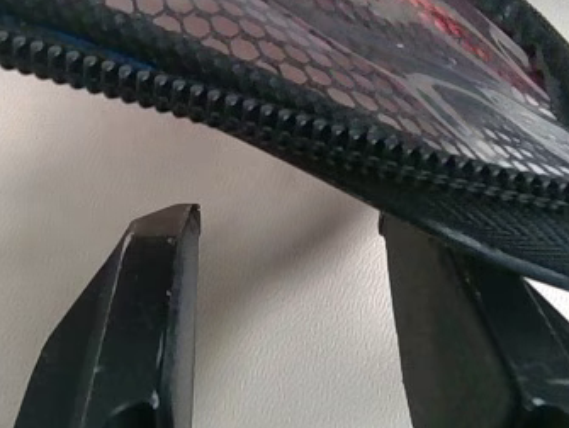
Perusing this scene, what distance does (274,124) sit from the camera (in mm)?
62

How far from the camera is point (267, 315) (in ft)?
0.386

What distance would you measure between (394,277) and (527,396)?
3.9cm

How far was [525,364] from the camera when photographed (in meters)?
0.067

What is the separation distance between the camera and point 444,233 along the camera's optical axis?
71 millimetres

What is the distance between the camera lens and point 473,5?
0.527 ft

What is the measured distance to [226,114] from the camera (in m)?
0.062

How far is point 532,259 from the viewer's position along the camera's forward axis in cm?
7.3

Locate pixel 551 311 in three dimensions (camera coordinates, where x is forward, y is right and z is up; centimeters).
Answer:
(7.3, 2.8, -1.0)

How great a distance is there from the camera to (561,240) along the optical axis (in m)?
0.073

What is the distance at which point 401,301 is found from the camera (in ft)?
0.315

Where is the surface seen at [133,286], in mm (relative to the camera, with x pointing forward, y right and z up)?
(72, -16, -8)

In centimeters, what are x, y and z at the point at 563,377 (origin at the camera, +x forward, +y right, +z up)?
(6.7, 2.7, -1.6)
